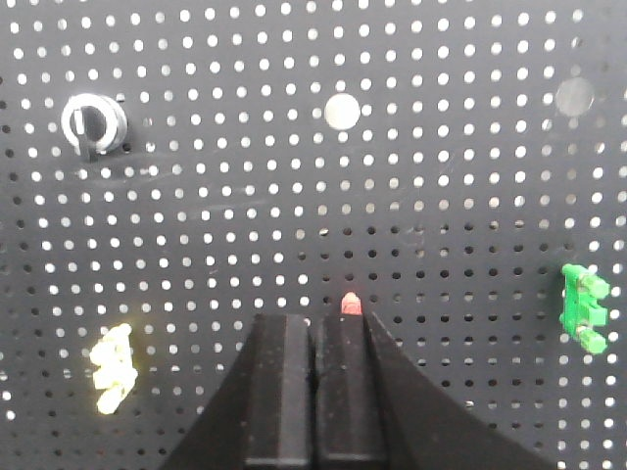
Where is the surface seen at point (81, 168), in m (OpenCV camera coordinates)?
(-0.154, -0.035, 0.326)

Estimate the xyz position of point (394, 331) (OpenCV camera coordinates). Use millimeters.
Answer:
(56, 75, 332)

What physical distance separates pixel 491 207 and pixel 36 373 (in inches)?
13.37

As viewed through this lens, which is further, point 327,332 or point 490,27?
point 490,27

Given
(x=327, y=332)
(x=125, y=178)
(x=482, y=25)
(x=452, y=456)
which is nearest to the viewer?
(x=452, y=456)

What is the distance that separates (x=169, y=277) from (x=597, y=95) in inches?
11.82

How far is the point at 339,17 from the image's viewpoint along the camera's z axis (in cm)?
30.1

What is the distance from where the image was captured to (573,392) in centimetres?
33.6

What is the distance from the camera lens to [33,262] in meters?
0.339

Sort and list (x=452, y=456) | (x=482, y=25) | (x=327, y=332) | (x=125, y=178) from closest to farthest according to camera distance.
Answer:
1. (x=452, y=456)
2. (x=327, y=332)
3. (x=482, y=25)
4. (x=125, y=178)

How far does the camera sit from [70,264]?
1.113 feet

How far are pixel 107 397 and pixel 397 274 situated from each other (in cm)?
20.5

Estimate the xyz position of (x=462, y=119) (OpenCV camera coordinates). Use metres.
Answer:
(0.095, -0.064, 0.308)

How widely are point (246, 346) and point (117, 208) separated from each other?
0.261 metres

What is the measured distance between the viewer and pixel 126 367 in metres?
0.330

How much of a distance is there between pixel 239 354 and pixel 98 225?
270mm

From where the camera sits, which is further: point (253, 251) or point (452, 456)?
point (253, 251)

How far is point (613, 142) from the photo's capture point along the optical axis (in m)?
0.306

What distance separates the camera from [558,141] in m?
0.308

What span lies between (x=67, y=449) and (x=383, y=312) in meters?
0.258

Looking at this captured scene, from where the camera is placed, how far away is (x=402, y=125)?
310 millimetres

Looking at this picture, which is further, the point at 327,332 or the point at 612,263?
the point at 612,263

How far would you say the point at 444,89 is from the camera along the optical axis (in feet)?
1.001
